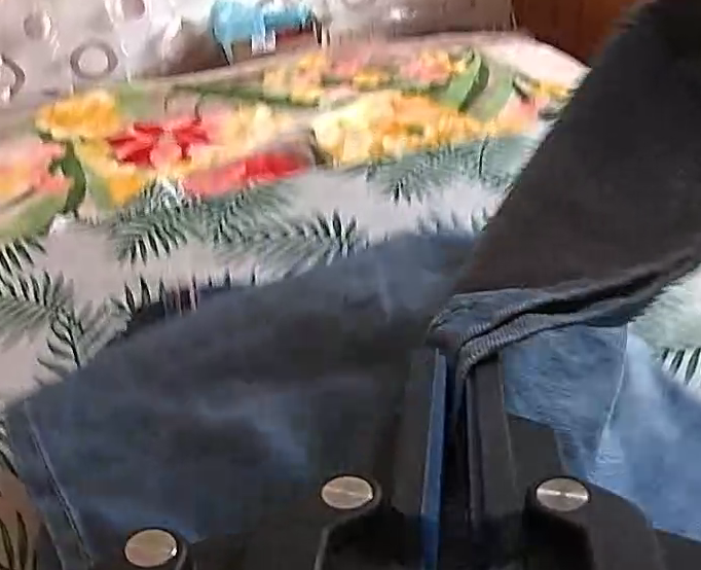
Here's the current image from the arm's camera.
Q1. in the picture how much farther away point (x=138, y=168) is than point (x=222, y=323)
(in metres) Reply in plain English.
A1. The gap is 0.754 m.

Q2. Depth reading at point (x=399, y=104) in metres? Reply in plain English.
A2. It's roughly 1.219 m from the lens.

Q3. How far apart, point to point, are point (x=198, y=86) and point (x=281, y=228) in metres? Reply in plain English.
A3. They're about 1.033 m apart.

